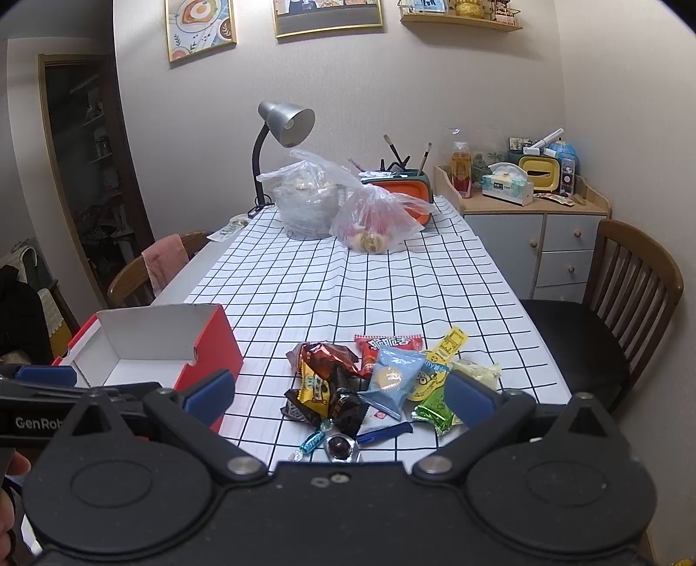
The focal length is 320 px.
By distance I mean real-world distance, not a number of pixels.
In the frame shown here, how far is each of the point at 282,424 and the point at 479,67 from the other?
127.0 cm

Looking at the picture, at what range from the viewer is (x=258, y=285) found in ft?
2.256

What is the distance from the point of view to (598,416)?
6.3cm

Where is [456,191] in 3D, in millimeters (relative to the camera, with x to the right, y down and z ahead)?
(346, -317, 904)

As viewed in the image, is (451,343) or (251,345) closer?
(451,343)

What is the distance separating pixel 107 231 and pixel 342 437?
3695mm

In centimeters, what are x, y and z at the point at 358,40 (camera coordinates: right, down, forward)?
(5.9, -91.1, 88.6)

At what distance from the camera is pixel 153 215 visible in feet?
4.189

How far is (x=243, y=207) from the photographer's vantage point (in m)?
1.239

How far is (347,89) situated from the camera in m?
0.990

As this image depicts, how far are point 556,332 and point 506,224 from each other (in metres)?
0.377

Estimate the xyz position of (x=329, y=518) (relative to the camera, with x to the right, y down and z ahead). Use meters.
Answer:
(-0.002, 0.036, 0.044)

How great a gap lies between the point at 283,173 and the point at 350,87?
0.465 meters

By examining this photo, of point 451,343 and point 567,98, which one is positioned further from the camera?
point 567,98

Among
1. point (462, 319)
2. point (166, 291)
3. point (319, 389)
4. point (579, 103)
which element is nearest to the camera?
point (319, 389)

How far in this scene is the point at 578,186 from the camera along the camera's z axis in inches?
36.98

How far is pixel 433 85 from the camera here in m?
0.957

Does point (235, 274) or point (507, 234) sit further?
point (507, 234)

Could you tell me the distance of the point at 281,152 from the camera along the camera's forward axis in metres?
1.123

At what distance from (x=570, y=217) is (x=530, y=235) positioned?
0.170 m

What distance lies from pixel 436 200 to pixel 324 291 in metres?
0.640

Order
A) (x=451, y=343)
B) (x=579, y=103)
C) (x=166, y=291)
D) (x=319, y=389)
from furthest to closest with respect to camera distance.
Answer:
(x=579, y=103) → (x=166, y=291) → (x=451, y=343) → (x=319, y=389)

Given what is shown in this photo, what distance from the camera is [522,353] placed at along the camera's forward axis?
41.8 centimetres
